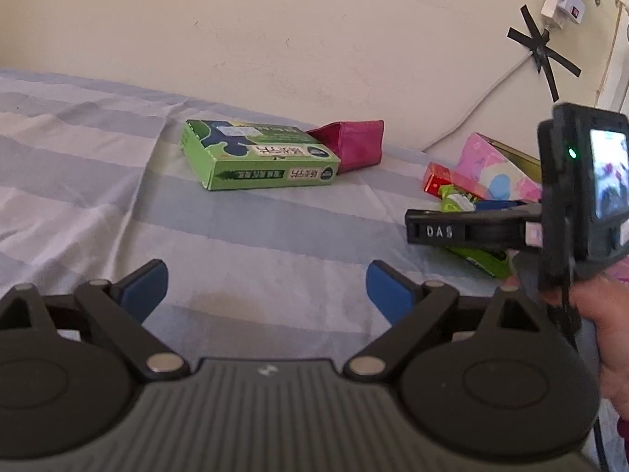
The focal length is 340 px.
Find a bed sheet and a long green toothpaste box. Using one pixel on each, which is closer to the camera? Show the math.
Bed sheet: at (56, 182), depth ≈ 20.9 cm
Long green toothpaste box: at (232, 155), depth ≈ 25.4 cm
Depths: 20.9 < 25.4
Closer to the camera: bed sheet
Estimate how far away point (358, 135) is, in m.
0.351
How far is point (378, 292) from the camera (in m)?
0.122
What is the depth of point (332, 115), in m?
0.488
